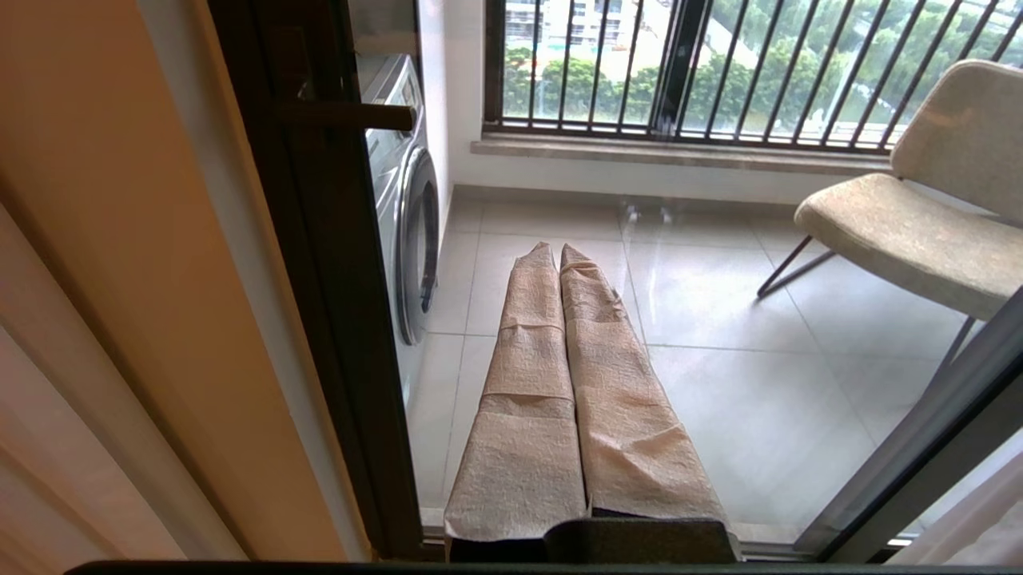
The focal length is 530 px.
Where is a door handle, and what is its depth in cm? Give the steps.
Pixel: (352, 117)
Endpoints: (271, 111), (415, 119)
Span in pixels = sqrt((415 - 271)^2 + (119 - 111)^2) = 144 px
Real span ≈ 12.7 cm
Distance from the camera = focal length * real span / span in pixels = 530 * 12.7 / 144 = 46.7 cm
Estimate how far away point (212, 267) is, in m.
0.525
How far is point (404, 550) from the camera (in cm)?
113.0
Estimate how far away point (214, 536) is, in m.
0.847
